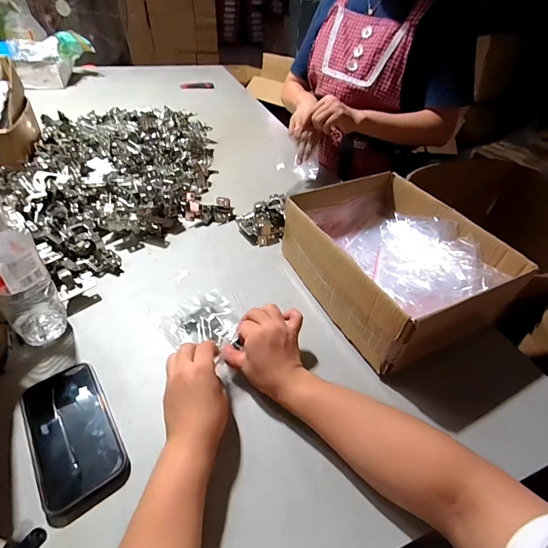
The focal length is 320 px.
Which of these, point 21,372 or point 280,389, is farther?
point 21,372

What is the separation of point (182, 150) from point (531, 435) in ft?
3.135

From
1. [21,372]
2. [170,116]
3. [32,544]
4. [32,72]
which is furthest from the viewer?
[32,72]

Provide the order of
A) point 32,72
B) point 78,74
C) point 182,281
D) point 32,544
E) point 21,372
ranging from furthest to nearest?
point 78,74 → point 32,72 → point 182,281 → point 21,372 → point 32,544

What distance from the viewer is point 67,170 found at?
2.463 ft

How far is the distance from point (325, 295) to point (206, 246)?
0.273 m

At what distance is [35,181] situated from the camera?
690mm

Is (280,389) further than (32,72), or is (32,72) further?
(32,72)

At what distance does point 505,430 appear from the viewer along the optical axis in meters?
0.409

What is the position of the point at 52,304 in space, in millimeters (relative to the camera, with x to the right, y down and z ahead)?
(-336, 46, 494)

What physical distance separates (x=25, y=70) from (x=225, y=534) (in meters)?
1.697

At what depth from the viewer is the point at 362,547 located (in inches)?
12.99

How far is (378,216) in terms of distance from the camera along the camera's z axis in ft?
2.247

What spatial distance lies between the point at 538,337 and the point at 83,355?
747mm

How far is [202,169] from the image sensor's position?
0.813 m

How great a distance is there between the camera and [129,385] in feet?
1.452

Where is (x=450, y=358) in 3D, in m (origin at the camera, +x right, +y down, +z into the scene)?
(0.262, 0.125, 0.476)

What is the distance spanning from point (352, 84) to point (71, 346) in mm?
828

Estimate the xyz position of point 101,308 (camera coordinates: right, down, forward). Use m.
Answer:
(-0.282, 0.056, 0.531)

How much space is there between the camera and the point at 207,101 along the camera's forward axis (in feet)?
4.784

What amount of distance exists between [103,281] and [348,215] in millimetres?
481

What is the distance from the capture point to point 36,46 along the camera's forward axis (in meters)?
1.303
